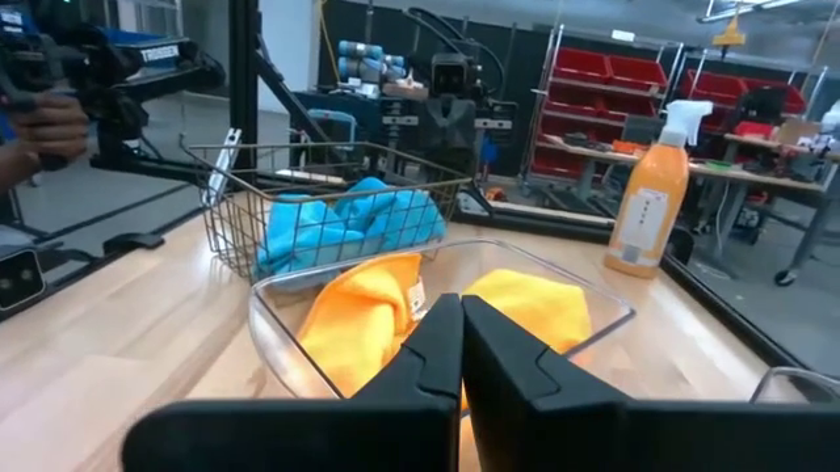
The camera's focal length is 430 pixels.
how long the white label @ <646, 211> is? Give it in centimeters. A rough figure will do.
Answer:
about 8 cm
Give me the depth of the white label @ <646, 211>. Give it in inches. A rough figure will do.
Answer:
about 23 in
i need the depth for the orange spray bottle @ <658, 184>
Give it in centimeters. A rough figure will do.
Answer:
about 58 cm
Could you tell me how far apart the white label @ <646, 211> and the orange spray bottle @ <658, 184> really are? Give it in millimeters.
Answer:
about 40 mm
